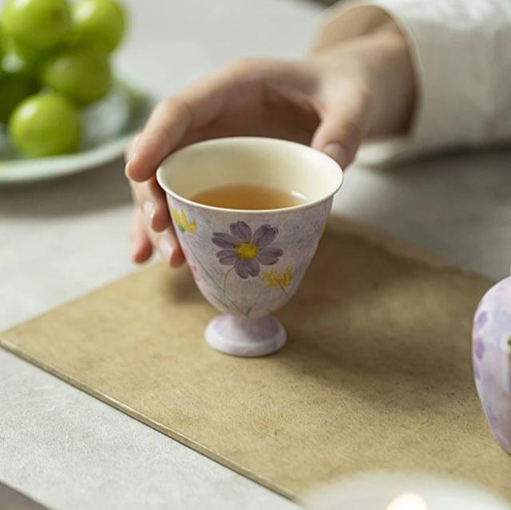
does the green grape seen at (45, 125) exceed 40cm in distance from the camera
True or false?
true

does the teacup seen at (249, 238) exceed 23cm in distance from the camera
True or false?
true

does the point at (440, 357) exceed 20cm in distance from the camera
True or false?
true

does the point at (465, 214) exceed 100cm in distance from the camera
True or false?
false

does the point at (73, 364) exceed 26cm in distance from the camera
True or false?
true

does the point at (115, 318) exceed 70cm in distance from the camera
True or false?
false

